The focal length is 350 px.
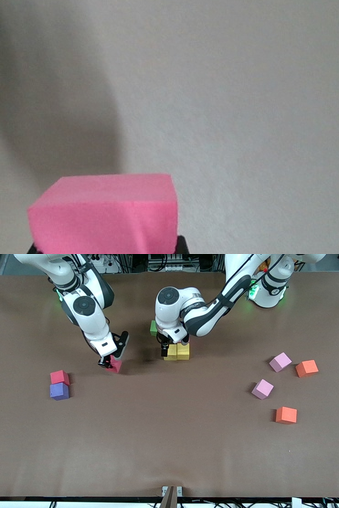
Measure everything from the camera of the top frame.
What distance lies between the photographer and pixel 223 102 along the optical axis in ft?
0.90

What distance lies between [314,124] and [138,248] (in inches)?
7.95

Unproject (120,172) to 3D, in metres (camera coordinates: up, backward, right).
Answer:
(-0.034, -0.264, -0.037)

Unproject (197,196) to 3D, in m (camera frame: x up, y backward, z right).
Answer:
(-0.053, -0.277, 0.021)

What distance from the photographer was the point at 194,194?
27.7cm

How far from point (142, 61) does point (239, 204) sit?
13.4 centimetres

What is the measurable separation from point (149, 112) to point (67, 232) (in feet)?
0.46

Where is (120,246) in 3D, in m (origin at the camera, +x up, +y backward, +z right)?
(-0.047, -0.139, -0.019)

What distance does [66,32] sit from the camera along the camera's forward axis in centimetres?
24.5

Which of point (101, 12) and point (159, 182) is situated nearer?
point (159, 182)

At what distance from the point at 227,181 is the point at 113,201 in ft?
0.51

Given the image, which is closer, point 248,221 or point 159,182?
point 159,182

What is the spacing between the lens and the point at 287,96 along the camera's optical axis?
28.2cm

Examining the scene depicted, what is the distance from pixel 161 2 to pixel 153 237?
0.18 meters

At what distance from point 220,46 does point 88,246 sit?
7.19 inches

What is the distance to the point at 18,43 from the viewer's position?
0.24m

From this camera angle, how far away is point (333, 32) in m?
0.28

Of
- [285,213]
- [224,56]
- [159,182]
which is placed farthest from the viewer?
[285,213]

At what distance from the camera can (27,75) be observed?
243mm

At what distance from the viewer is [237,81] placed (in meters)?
0.27

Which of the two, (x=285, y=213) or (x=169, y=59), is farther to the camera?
(x=285, y=213)

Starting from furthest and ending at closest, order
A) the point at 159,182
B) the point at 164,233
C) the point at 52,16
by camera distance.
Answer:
the point at 52,16, the point at 159,182, the point at 164,233

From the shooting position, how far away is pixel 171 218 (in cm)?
13.9
